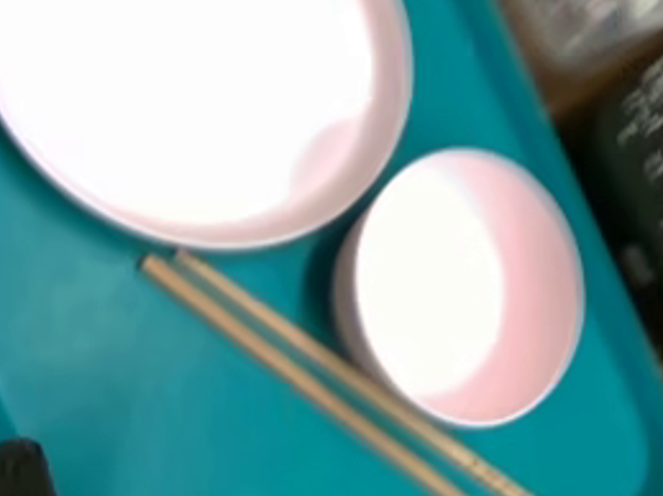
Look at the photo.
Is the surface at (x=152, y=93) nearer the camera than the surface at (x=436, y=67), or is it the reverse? Should be the surface at (x=152, y=93).
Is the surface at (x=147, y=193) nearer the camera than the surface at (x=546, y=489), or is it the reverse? Should be the surface at (x=147, y=193).
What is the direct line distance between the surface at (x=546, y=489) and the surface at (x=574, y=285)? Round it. Roughly 11 cm.
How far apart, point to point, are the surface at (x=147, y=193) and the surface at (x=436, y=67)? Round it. 17 cm or so.
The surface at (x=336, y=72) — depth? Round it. I'd say 39 cm.
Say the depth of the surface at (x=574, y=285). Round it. I'd estimate 38 cm.
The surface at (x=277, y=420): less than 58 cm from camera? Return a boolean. True
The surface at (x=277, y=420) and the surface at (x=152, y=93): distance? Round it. approx 15 cm
